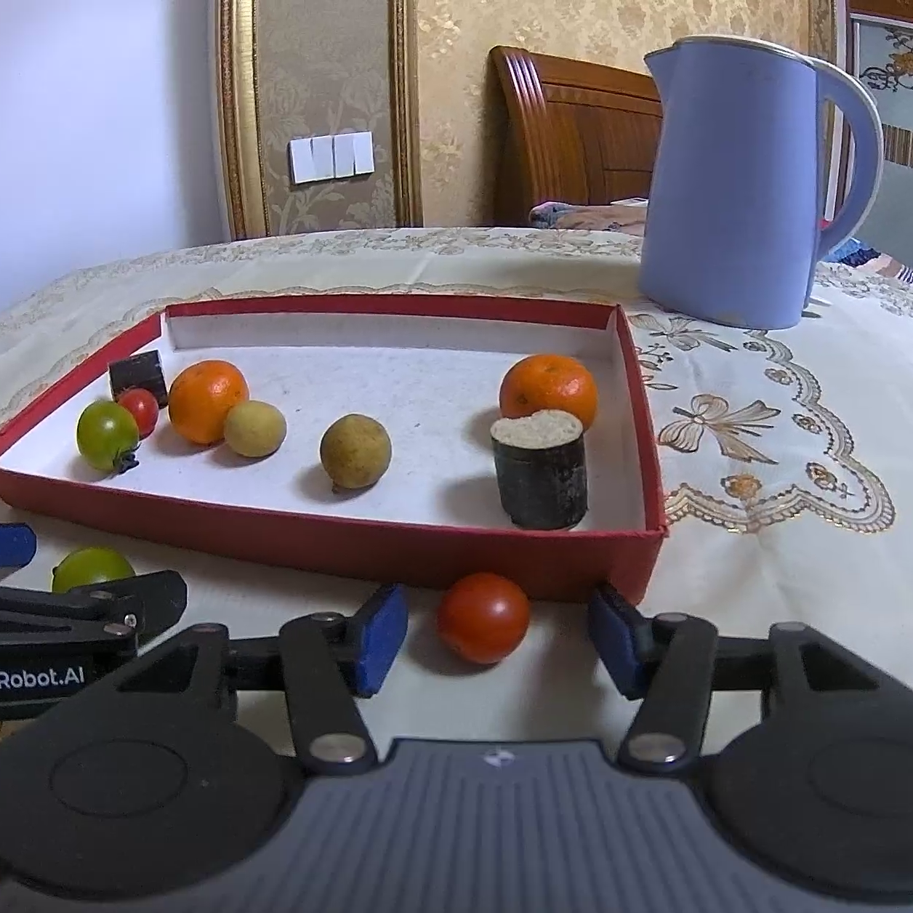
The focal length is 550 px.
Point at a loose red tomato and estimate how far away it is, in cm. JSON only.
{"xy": [484, 616], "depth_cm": 13.7}
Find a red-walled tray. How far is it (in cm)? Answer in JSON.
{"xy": [339, 553], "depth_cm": 16.7}
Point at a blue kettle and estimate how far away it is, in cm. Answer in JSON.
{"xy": [738, 190], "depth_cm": 33.9}
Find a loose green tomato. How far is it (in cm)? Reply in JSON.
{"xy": [91, 569], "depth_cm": 14.2}
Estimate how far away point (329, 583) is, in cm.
17.6
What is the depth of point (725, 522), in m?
0.20
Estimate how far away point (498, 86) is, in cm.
108.5
